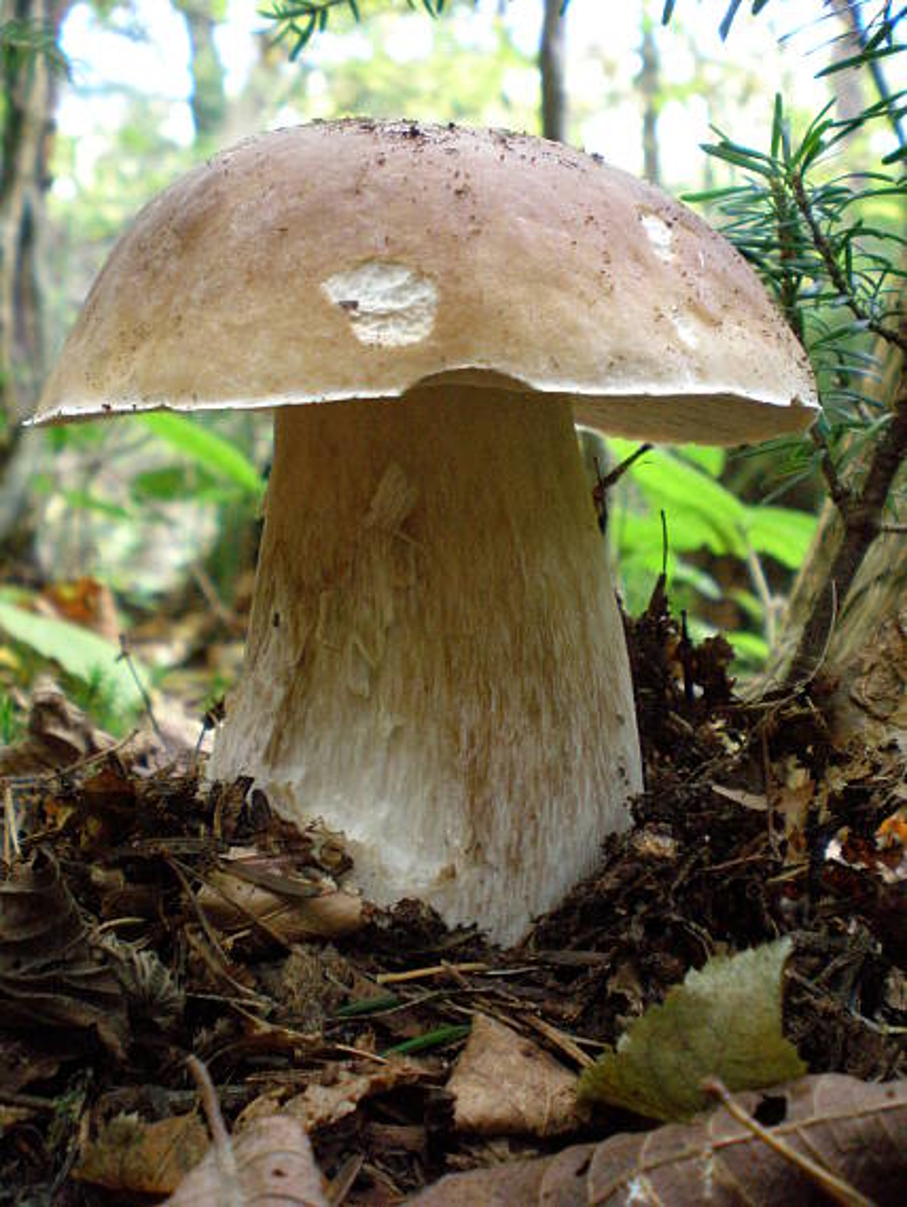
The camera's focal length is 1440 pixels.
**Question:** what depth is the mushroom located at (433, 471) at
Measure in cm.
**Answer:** About 26.8 centimetres

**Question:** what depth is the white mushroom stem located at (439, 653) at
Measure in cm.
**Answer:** About 26.9 centimetres

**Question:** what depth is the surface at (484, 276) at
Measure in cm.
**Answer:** About 22.6 centimetres

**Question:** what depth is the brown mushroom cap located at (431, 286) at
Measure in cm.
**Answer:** About 22.6 centimetres

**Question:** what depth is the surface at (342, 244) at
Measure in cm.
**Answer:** About 23.2 centimetres

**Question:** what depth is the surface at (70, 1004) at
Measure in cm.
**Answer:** About 22.7 centimetres

